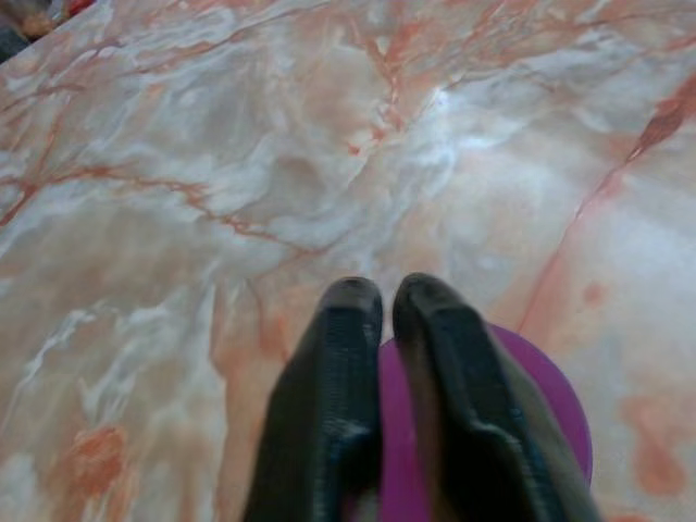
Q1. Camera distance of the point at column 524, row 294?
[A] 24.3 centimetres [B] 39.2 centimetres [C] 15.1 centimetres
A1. A

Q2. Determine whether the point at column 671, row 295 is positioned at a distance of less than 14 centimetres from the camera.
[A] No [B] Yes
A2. A

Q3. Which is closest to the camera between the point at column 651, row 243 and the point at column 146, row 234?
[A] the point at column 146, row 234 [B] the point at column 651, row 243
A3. B

